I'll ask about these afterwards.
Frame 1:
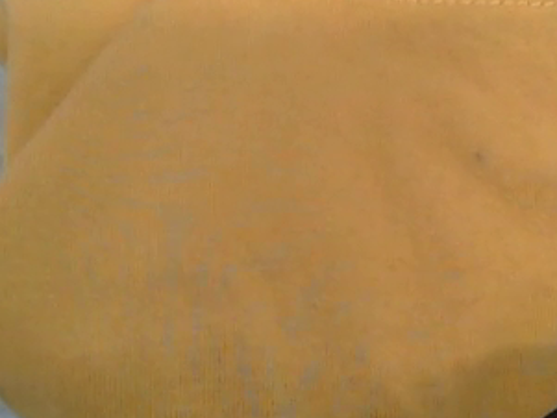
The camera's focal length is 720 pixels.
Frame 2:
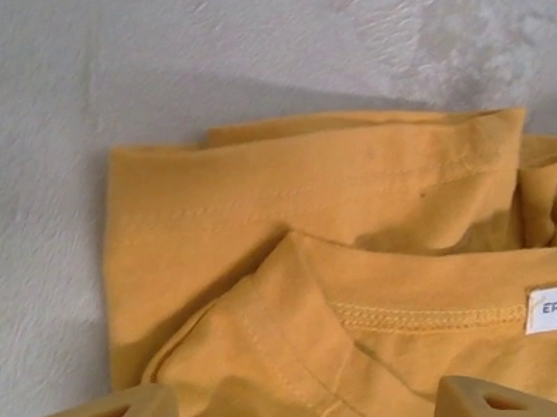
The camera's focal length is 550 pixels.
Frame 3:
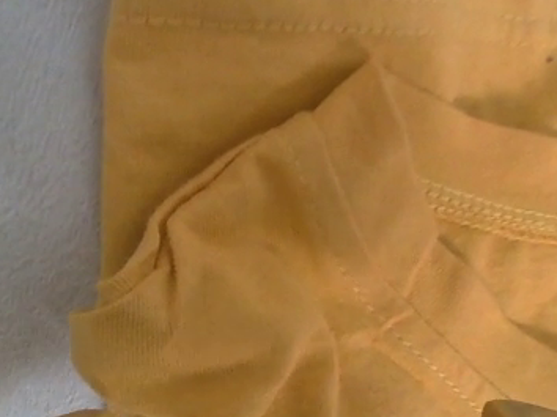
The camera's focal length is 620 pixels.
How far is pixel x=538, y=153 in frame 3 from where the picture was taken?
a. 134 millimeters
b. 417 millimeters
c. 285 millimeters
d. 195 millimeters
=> a
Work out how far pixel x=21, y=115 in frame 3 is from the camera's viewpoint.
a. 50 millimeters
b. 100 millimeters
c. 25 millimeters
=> b
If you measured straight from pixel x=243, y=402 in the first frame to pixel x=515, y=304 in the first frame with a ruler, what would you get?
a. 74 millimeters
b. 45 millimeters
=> b
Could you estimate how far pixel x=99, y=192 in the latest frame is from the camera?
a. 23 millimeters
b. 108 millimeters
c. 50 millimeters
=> b
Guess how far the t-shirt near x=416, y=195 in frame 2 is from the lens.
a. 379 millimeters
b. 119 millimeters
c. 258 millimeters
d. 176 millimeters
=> d
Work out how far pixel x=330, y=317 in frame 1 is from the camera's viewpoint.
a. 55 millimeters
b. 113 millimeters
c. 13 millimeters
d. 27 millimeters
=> b
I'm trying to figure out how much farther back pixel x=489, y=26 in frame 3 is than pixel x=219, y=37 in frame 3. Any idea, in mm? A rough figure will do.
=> 27 millimeters
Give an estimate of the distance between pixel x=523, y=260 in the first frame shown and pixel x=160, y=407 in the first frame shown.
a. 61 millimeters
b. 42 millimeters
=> a
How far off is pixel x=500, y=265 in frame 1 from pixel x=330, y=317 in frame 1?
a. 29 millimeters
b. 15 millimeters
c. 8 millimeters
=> a
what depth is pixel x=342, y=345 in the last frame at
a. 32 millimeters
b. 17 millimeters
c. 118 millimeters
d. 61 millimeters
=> c
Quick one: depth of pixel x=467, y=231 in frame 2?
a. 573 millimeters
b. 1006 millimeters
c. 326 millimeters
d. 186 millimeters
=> d
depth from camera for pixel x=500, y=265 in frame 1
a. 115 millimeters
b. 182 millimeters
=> a
